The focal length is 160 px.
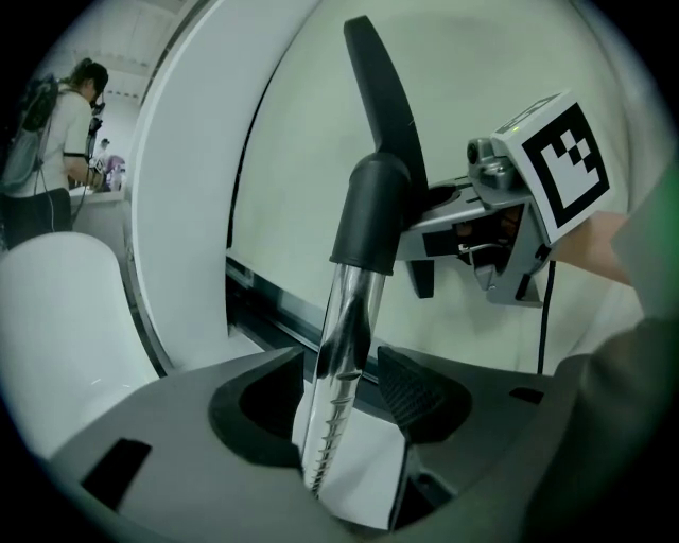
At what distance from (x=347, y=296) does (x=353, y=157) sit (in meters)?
0.19

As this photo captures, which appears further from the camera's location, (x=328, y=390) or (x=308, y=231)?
(x=308, y=231)

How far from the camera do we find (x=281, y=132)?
0.22 m

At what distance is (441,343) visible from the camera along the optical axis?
183 millimetres

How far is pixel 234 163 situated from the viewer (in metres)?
0.26

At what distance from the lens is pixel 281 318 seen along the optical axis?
585 millimetres

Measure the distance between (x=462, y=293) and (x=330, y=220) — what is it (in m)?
0.19

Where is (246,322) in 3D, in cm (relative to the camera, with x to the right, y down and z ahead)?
(-34.3, 19.4, 52.1)

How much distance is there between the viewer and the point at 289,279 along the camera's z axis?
265 mm

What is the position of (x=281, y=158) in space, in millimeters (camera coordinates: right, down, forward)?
(-99, -187, 228)

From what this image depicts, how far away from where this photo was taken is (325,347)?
84 millimetres

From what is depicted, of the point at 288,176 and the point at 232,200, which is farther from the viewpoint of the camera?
the point at 232,200

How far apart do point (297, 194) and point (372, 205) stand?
0.631 ft

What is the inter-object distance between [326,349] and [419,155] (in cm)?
13.0

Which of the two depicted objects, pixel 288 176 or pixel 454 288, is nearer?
pixel 454 288

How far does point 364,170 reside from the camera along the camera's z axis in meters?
0.08

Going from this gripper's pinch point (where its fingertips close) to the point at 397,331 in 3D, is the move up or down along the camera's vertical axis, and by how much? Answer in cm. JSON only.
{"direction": "down", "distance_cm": 3.0}

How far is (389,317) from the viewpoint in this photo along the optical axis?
201 millimetres

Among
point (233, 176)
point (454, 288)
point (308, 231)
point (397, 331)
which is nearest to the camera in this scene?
point (454, 288)

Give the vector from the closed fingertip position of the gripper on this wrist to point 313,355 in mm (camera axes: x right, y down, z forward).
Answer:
(-94, 219, 358)

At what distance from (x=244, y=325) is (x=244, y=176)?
1.593 feet

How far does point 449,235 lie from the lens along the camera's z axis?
0.09 metres

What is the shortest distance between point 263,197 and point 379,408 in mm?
583

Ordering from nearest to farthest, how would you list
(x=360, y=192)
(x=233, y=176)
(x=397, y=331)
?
(x=360, y=192)
(x=397, y=331)
(x=233, y=176)

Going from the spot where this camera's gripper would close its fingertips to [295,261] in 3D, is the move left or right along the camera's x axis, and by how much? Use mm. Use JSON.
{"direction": "left", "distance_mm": 81}

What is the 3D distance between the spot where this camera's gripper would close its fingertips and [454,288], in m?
0.14

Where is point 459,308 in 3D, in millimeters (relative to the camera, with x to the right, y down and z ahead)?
(146, 47, 168)
